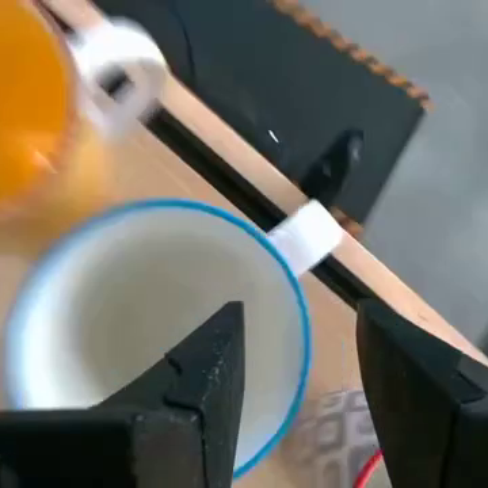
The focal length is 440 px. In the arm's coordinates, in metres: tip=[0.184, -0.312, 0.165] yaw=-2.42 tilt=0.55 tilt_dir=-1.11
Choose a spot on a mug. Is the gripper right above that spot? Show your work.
Mug: at (166, 258)
Where the gripper would land: (283, 320)
Gap right in the image ≈ -0.037 m
Gap up in the image ≈ 0.018 m
Image right, in the arm's axes = (cos(yaw), sin(yaw)) = (cos(-2.42), sin(-2.42)) = (-0.751, -0.661)
Image up, in the arm's axes = (-sin(yaw), cos(yaw)) = (0.661, -0.751)
Move = gap right * image right + gap up * image up = -0.037 * (-0.751, -0.661) + 0.018 * (0.661, -0.751) = (0.040, 0.011) m
Target = tip + move = (0.184, -0.312) + (0.040, 0.011) = (0.224, -0.301) m
Length of the move = sqrt(0.040^2 + 0.011^2) = 0.041 m
Lined up (within 0.02 m)? 0.041 >= 0.02, so no
